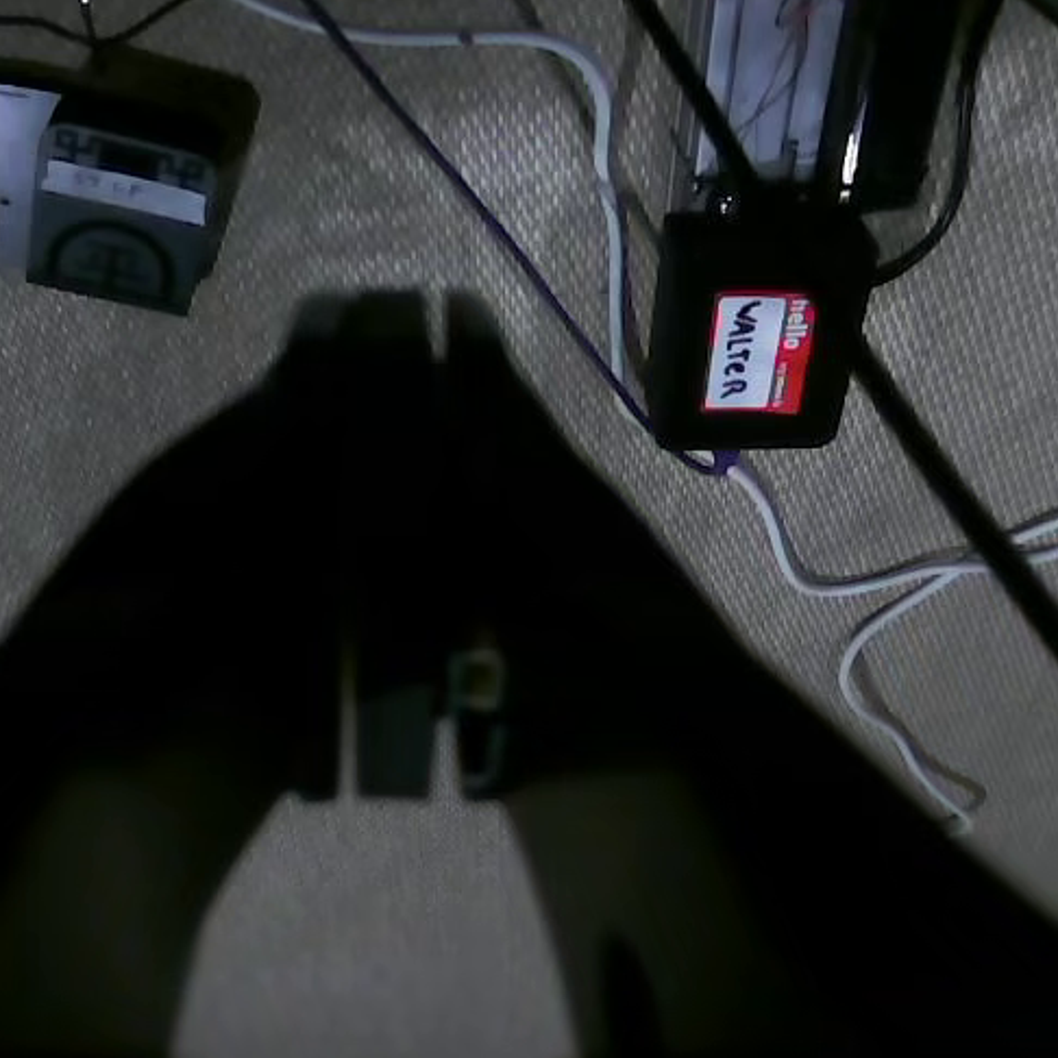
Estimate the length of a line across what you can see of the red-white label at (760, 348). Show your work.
True size ≈ 6.6 cm
Opposite edges: (752, 413), (767, 292)
Apparent size = √((767 − 752)² + (413 − 292)²) = 122 px
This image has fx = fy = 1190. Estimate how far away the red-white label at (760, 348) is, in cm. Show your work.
Distance = focal length × true size ÷ apparent size = 1190 × 6.6 ÷ 122 = 64.4 cm
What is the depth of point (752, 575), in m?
0.821
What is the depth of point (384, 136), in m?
0.628
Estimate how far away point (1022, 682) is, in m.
0.874
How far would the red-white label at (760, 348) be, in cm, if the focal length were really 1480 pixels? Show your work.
Distance = focal length × true size ÷ apparent size = 1480 × 6.6 ÷ 122 = 80.1 cm
